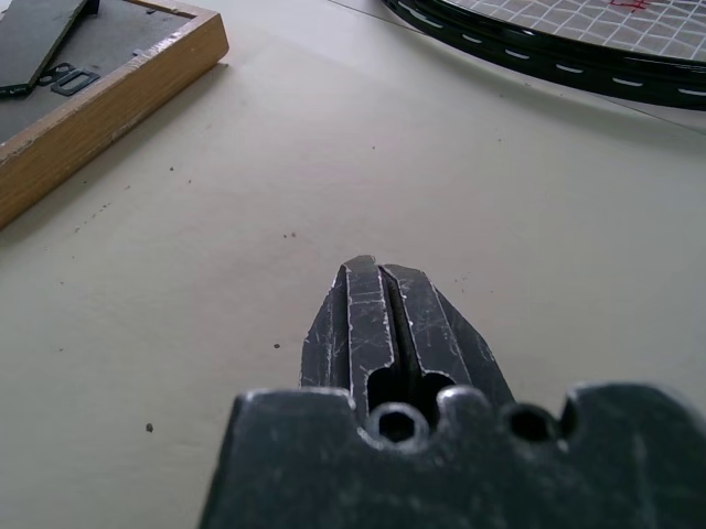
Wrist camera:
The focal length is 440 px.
(1) Is the surface at <94, 33> nearer the camera than the surface at <88, 280>, or is it the reverse?
Solution: The surface at <88, 280>
(2) How much distance separates the camera from the surface at <549, 93>? Report lengths in cm. Roughly is fine.
Solution: ~21 cm
(3) 9.8 cm: is the surface at <359, 326> farther than that from the camera? (yes/no)
Solution: No
(4) Give an estimate of the distance between the surface at <94, 33> and the surface at <549, 93>. Report lengths in cm. Roughly is fine.
Solution: ~23 cm
(5) What's the camera depth reading for the surface at <343, 133>? Report lengths in cm. Roughly is fine.
Solution: ~20 cm
(6) How far into the scene is the surface at <503, 36>, counting from the camera? Report lengths in cm. Roughly is fine.
Solution: ~20 cm
(7) Depth reading at the surface at <323, 92>? Report lengths in cm. Roughly is fine.
Solution: ~22 cm
